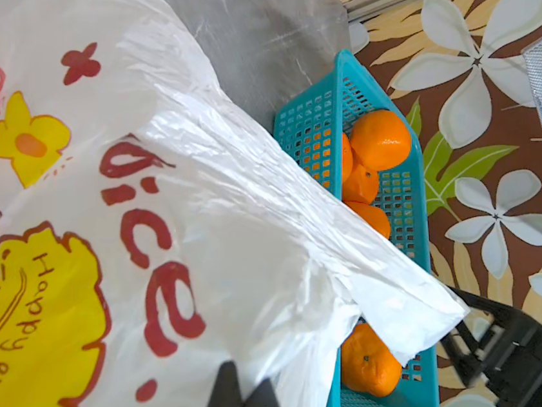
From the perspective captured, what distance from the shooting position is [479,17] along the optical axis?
707 millimetres

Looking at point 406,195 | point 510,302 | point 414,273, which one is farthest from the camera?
point 510,302

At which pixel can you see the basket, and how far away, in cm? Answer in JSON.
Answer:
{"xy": [313, 111], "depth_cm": 45.9}

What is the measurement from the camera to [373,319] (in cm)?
18.4

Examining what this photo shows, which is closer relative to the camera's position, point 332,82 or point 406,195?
point 332,82

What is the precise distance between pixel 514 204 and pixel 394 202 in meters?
0.186

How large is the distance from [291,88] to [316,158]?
0.164 metres

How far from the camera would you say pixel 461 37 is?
28.34 inches

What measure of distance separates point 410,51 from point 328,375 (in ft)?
2.476

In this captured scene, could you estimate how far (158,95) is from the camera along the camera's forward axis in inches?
5.77

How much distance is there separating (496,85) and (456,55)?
0.081 m

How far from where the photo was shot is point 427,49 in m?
0.752

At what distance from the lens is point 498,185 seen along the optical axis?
2.232ft

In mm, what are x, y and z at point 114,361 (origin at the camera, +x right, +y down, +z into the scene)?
(-39, 36, 110)

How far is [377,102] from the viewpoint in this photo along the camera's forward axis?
53.7 centimetres

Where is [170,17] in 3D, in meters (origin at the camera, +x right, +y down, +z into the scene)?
(-0.041, -0.071, 0.167)

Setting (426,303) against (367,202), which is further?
(367,202)

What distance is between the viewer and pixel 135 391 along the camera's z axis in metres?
0.105
